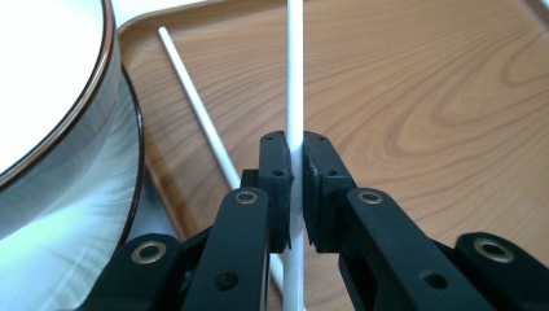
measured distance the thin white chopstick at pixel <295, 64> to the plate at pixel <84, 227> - 103 millimeters.
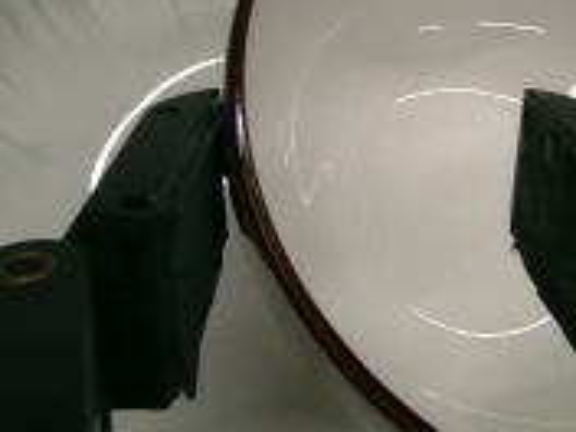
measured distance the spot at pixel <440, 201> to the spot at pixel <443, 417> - 48 millimeters.
